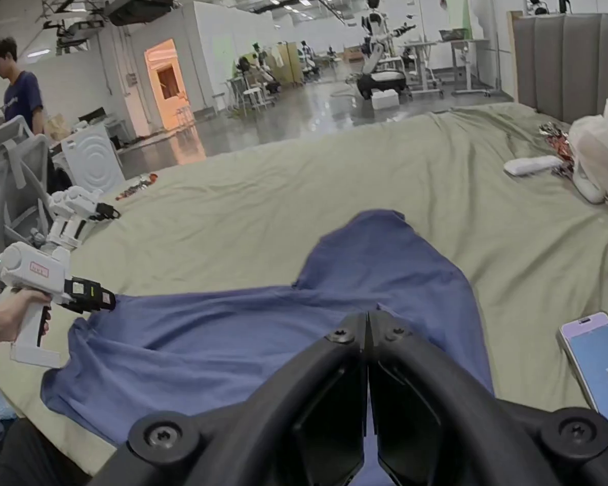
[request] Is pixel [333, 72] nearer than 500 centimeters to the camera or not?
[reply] no
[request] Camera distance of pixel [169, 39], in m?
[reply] approx. 5.681 meters
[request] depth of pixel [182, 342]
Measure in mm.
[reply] approx. 400 millimeters
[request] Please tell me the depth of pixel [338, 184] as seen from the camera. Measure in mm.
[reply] approx. 668 millimeters
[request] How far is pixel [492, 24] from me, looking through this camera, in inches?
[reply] approx. 84.2 inches
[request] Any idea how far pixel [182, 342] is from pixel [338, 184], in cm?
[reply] approx. 47.0 centimeters
